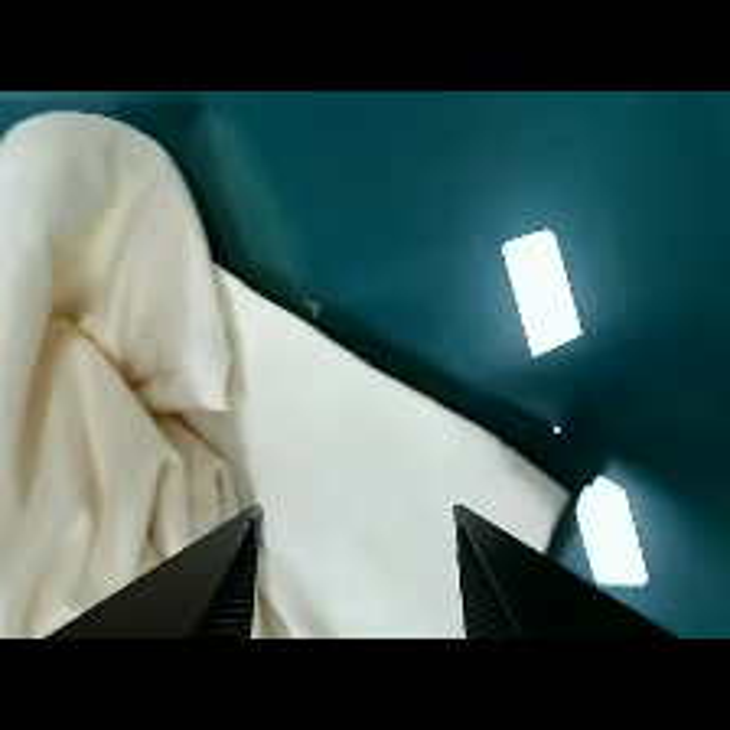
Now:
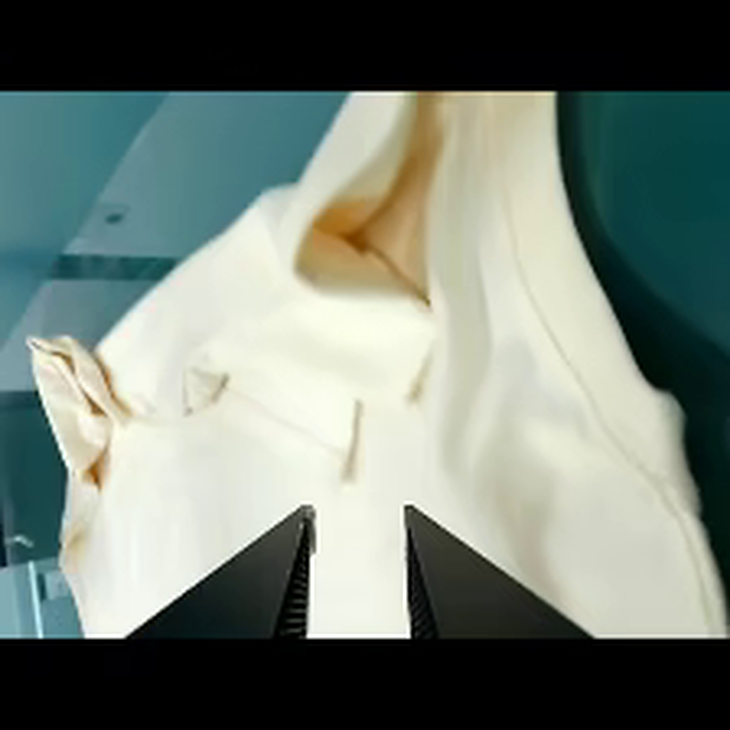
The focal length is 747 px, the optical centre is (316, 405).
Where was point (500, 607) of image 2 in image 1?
on the gripper
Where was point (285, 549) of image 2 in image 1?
on the gripper
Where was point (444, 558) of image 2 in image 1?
on the gripper
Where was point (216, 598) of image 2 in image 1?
on the gripper
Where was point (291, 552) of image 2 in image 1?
on the gripper
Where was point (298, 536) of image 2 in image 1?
on the gripper
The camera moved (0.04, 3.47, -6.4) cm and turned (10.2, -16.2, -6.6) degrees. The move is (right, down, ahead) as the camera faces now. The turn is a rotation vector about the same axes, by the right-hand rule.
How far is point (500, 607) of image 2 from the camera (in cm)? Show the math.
Match in image 1: it moves with the camera, so can't triangulate
Depth by eye ≈ 11.3 cm
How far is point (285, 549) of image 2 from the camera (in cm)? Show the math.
Match in image 1: it moves with the camera, so can't triangulate
Depth by eye ≈ 14.1 cm
